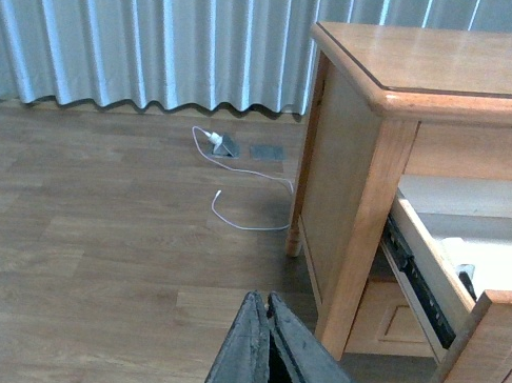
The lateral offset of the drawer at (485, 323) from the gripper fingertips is 19.2 cm right.
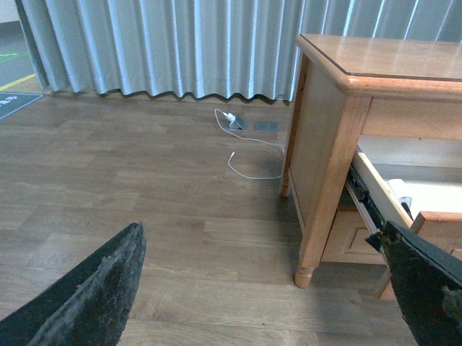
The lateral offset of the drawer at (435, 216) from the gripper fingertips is 20.2 cm right.
